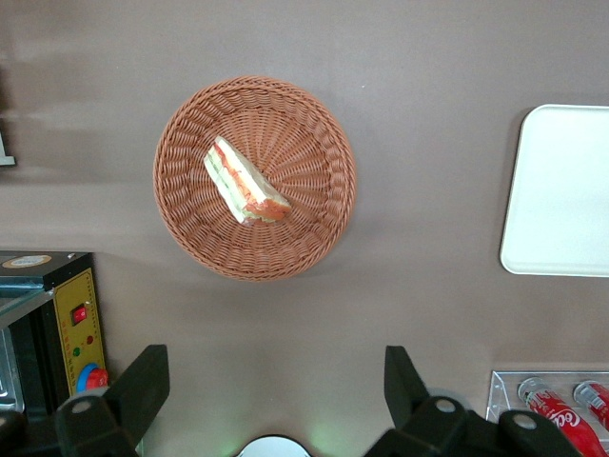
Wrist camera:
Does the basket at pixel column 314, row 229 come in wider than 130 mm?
Yes

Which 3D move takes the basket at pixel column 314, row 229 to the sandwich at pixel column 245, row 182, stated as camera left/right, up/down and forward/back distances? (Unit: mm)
Left: 92 mm; up: 61 mm; back: 98 mm

